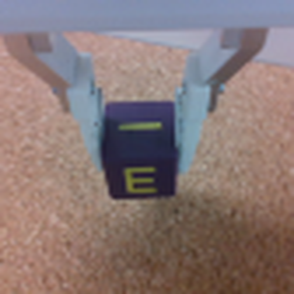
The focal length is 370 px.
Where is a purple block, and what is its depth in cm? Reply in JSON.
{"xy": [141, 152], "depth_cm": 17.3}
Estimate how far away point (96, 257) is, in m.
0.219
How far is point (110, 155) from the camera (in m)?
0.173
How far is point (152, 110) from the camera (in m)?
0.184
